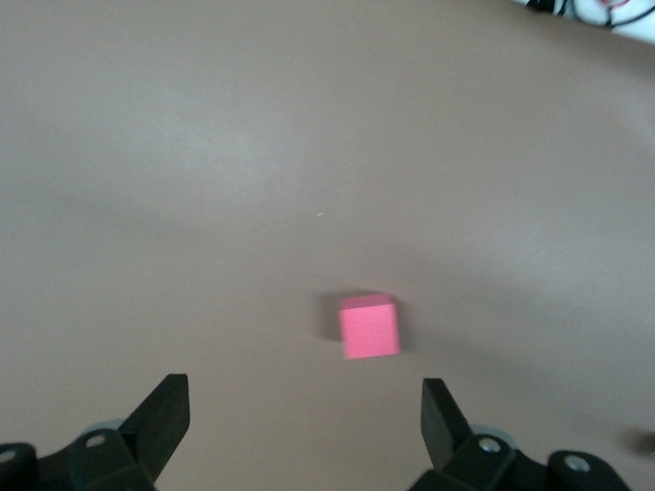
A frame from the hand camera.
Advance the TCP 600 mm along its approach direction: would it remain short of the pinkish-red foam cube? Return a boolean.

False

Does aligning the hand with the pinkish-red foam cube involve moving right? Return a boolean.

True

